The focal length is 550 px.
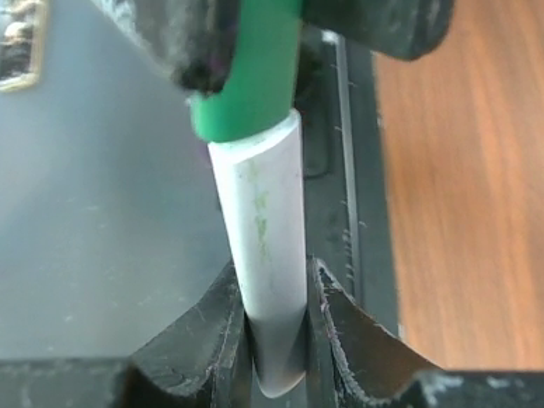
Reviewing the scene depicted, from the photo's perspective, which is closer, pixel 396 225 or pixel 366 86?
pixel 396 225

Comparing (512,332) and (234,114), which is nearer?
(234,114)

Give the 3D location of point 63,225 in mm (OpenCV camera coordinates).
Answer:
(-233, 23, 622)

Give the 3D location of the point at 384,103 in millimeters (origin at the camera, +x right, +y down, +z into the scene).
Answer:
(101, -90, 489)

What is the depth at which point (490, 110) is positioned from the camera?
446mm

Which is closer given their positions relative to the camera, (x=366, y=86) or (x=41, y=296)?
(x=366, y=86)

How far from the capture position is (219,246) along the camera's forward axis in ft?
1.73

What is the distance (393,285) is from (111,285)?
29.3cm

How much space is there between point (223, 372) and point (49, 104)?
0.67 meters

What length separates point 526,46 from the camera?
443 mm

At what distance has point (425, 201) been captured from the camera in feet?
1.49

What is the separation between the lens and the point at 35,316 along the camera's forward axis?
2.004ft

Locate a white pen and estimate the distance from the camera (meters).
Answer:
[264,226], 0.083 meters

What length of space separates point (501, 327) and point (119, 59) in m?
0.49

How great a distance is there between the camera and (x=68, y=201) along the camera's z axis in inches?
24.67

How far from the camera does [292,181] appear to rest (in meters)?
0.08

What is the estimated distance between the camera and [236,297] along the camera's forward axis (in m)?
0.11

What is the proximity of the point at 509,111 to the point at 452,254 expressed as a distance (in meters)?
0.12
